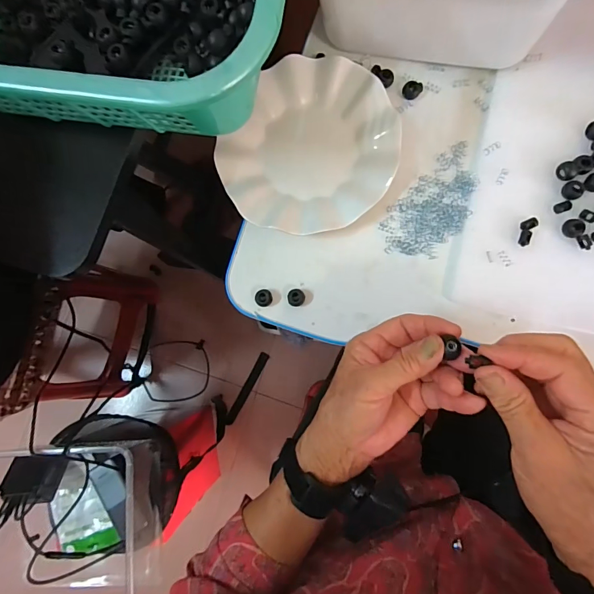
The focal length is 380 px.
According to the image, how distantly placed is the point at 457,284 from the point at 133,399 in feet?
3.297

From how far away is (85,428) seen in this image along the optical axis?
0.824 metres

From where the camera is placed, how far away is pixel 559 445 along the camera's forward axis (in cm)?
22.2

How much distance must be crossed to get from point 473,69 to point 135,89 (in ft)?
1.159

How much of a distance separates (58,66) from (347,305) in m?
0.317

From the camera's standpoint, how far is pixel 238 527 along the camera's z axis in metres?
0.335

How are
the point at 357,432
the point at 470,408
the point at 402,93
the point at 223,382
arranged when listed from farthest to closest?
the point at 223,382 > the point at 402,93 > the point at 357,432 > the point at 470,408

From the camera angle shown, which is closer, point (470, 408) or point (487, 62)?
point (470, 408)

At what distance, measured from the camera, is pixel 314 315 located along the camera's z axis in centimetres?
38.7

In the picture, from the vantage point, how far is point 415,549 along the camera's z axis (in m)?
0.331

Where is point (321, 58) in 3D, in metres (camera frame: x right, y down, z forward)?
(0.026, -0.249, 0.393)

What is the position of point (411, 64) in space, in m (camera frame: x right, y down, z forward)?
(0.122, -0.248, 0.401)

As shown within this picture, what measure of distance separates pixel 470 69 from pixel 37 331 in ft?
2.548

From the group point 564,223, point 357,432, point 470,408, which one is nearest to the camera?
point 470,408

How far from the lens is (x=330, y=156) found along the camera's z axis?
0.398 metres

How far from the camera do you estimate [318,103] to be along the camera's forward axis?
1.316 ft

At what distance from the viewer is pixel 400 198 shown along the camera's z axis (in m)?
0.387

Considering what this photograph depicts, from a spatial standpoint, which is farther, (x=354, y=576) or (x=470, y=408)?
(x=354, y=576)

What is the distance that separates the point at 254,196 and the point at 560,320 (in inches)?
12.80

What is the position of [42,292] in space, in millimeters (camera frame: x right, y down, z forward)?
(-454, -9, 672)

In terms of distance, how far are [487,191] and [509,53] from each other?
0.438 feet

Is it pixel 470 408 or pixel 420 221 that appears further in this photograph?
pixel 420 221

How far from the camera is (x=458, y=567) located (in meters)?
0.330
